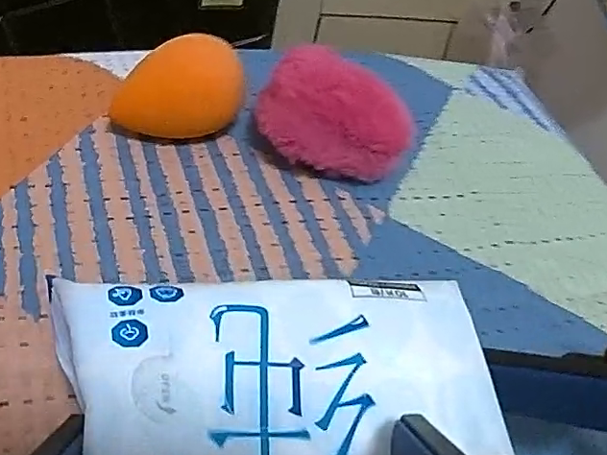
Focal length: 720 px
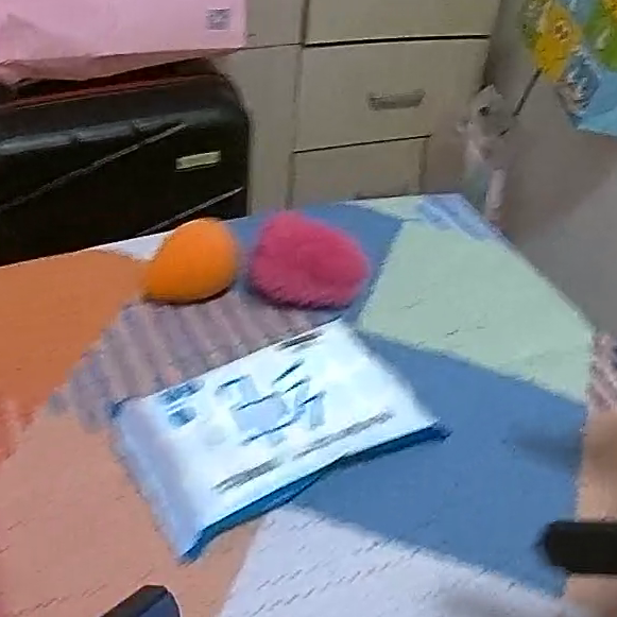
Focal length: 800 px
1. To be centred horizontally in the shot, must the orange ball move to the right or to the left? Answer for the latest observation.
right
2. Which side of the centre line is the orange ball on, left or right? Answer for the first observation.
left
